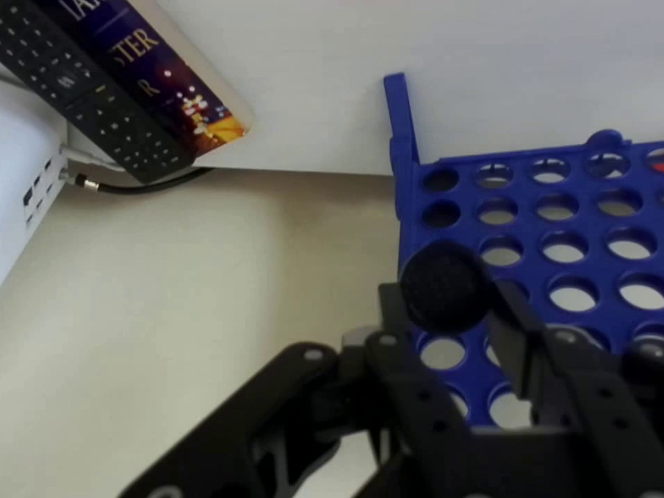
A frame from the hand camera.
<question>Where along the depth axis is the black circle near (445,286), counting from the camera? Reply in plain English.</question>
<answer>The z-distance from the camera to the black circle near (445,286) is 168 millimetres.</answer>
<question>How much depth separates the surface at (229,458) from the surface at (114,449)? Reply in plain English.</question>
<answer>Along the optical axis, the surface at (114,449) is offset behind the surface at (229,458) by 247 millimetres.</answer>
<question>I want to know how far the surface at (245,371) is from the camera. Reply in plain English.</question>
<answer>Measured from the camera, the surface at (245,371) is 362 millimetres away.</answer>
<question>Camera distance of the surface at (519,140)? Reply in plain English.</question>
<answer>Measured from the camera, the surface at (519,140) is 382 millimetres away.</answer>
